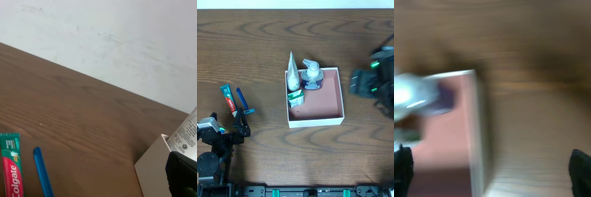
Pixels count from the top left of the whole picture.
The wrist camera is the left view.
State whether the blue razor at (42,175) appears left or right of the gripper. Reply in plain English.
The blue razor at (42,175) lies to the gripper's left.

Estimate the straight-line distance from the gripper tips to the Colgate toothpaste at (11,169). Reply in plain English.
Straight-line range from the fingertips to the Colgate toothpaste at (11,169): 0.17 m.

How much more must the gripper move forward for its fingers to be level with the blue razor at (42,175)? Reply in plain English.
The axial distance from the jaws to the blue razor at (42,175) is 0.11 m.

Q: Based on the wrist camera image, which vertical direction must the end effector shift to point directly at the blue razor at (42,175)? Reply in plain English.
To aim directly at the blue razor at (42,175), the end effector must shift, in its own camera frame, down.

